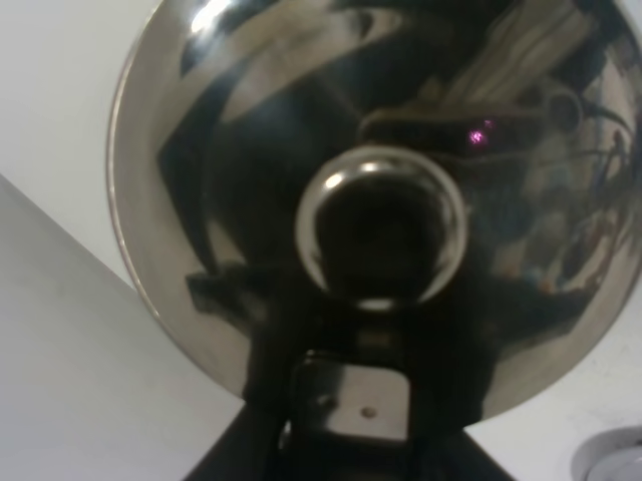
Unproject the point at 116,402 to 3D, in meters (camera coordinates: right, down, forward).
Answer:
(-0.134, 0.108, 0.406)

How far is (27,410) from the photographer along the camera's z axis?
1.239 feet

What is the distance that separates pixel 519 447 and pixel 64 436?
27.0 centimetres

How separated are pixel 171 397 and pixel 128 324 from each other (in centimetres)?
5.9

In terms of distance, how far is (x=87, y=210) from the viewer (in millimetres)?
357

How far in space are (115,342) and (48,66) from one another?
0.669ft

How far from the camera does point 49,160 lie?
336 mm

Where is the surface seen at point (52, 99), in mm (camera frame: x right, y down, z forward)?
(-128, -67, 296)

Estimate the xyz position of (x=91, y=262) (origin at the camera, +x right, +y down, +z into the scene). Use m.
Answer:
(-0.159, 0.017, 0.429)

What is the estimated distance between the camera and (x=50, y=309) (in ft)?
1.326

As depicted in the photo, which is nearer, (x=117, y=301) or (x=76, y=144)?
(x=76, y=144)

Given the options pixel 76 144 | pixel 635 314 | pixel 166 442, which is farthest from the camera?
pixel 166 442

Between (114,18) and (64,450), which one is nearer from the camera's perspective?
(114,18)

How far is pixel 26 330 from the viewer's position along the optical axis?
1.288 feet

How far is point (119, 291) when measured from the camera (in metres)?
0.432

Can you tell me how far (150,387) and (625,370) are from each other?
300 mm

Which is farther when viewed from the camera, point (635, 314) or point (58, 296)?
point (58, 296)

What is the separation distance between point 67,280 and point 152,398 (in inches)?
3.89

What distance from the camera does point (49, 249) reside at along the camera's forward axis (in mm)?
416

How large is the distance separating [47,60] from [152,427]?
0.811 feet

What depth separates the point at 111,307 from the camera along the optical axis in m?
0.425

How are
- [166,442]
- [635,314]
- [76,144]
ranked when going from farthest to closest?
[166,442], [76,144], [635,314]

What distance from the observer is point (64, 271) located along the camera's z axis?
1.370 ft
